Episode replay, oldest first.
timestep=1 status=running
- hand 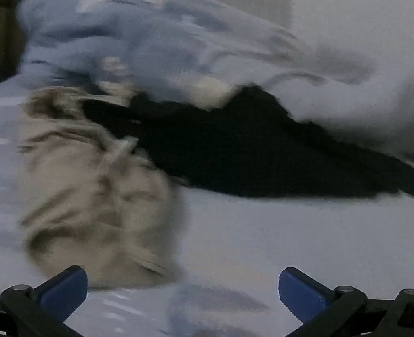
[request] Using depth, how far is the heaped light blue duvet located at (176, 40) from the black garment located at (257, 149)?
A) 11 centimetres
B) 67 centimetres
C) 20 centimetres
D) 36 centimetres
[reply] D
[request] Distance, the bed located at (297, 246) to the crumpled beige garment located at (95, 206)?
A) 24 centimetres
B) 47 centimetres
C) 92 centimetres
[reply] A
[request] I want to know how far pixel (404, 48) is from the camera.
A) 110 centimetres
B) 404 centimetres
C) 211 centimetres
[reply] A
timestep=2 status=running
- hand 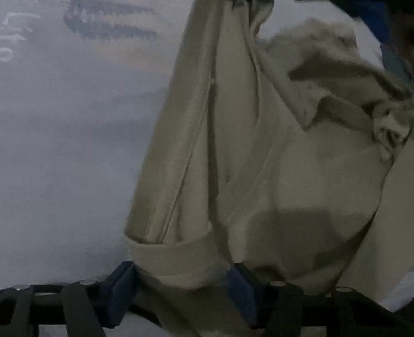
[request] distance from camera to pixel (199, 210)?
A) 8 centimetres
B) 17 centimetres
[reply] B
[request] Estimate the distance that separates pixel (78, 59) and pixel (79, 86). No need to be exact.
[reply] 3 centimetres
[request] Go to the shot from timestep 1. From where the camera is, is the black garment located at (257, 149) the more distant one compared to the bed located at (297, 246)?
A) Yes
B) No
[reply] A
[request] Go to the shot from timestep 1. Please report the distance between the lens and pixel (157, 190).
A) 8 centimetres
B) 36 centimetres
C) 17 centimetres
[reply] B
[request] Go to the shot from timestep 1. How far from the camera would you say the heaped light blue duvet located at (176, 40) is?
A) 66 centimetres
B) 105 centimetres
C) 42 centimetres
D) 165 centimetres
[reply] A
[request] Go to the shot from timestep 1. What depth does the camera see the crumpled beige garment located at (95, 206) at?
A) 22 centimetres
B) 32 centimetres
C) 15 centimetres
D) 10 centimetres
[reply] B
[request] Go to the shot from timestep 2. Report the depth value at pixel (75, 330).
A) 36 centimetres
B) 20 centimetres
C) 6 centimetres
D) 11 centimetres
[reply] C
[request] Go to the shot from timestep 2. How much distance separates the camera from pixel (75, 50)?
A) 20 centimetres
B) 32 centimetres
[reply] A
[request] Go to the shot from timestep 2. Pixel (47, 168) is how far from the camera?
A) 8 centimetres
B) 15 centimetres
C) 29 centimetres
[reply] B
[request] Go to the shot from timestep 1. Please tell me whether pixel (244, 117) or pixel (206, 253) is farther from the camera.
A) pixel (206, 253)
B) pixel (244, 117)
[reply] B
